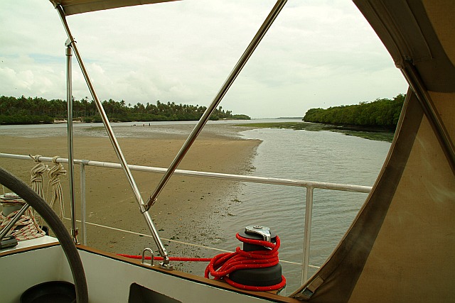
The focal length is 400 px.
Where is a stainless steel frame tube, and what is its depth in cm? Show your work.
Pixel: (115, 145)
Edges: (57, 5), (168, 267)
Size in the image = sqrt((168 - 57)^2 + (267 - 5)^2) = 285 px
Actual size ≈ 150.0 cm
Depth = focal length * actual size / size in the image = 400 * 150.0 / 285 = 210.5 cm
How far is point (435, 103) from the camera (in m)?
1.73
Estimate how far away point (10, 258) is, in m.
2.13
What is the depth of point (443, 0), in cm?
165.9
